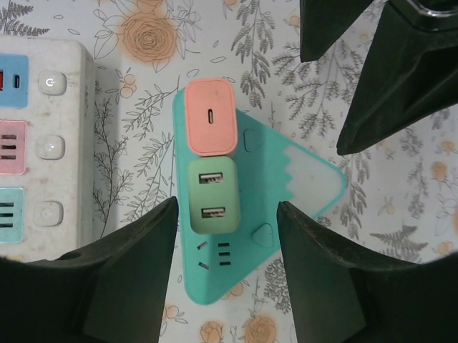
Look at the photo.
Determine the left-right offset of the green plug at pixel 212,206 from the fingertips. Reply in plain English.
Something like 0.008 m to the left.
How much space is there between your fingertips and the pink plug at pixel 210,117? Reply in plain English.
I'd put it at 0.049 m.
